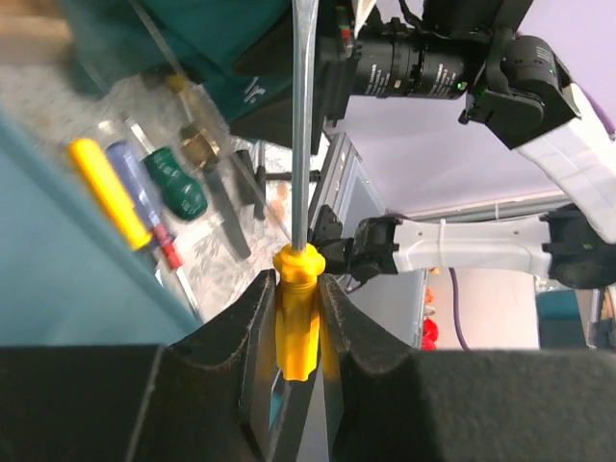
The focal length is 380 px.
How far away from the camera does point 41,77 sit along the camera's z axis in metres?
0.324

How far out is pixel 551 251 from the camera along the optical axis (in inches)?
17.62

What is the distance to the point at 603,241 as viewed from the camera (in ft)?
1.357

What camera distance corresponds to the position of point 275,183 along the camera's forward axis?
0.580 meters

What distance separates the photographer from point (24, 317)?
0.156 metres

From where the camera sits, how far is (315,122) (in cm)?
30.6

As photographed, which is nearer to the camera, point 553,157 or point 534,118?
point 534,118

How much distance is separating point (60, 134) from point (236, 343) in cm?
34.0

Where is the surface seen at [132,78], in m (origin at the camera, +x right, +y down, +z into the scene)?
(-0.179, -0.166, 0.397)

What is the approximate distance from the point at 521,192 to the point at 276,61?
65.5 cm

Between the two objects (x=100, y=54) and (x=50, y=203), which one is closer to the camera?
(x=50, y=203)

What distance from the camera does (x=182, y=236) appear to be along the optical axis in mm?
425

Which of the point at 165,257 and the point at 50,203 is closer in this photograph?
the point at 50,203

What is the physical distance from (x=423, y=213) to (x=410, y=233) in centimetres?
39.1

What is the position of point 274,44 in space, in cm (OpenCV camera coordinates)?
(-2.4, -17.5, 34.7)

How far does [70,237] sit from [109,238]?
1.8 centimetres

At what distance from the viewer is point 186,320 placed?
0.730ft

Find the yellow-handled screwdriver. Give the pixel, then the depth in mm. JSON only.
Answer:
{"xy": [295, 332], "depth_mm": 139}
